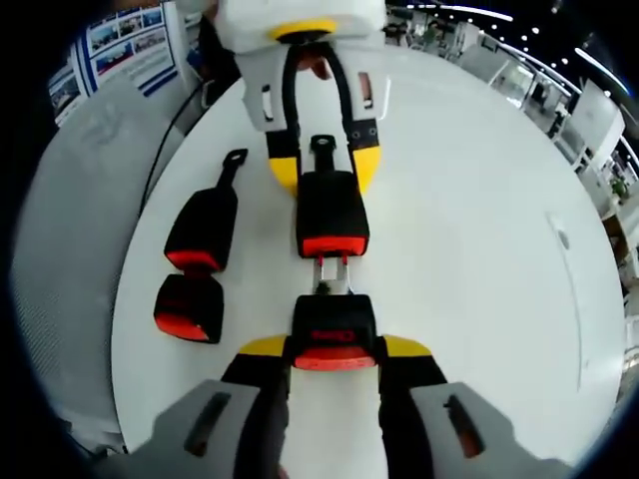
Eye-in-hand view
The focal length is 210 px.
Operator: What margin of depth does the point at (209, 169) have over the point at (231, 340)?
Robot: The point at (209, 169) sits deeper in the scene than the point at (231, 340), by 3.4 in.
Operator: depth of the point at (347, 357)
Robot: The point at (347, 357) is at a depth of 4.1 in.
Operator: Taking the point at (377, 112) as the closer one, how much farther is the point at (313, 268)?
Robot: The range offset of the point at (313, 268) beyond the point at (377, 112) is 1.4 in.
Operator: Depth estimate for the point at (180, 152), please.
Robot: The distance between the lens and the point at (180, 152) is 9.4 in.
Operator: What's the distance from my viewpoint to the point at (180, 163)?
Robot: The distance from the camera to the point at (180, 163) comes out to 8.9 in.
